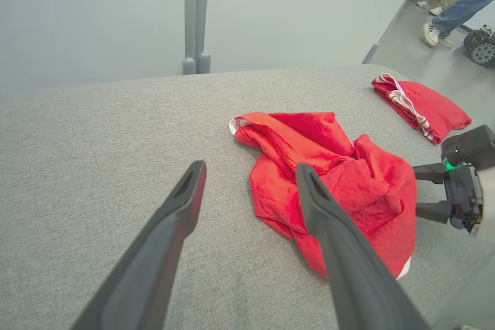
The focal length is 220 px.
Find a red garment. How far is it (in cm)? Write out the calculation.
Position in the image: (431, 113)
Opposite edges: (380, 75), (451, 129)
Apparent span = √((451 − 380)² + (129 − 75)²) = 89 px
Physical span ≈ 17.3 cm
Distance = focal length × physical span / apparent span = 220 × 17.3 / 89 = 42.8 cm
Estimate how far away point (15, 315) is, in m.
0.161
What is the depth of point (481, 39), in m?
1.771
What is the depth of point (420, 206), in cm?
26.2
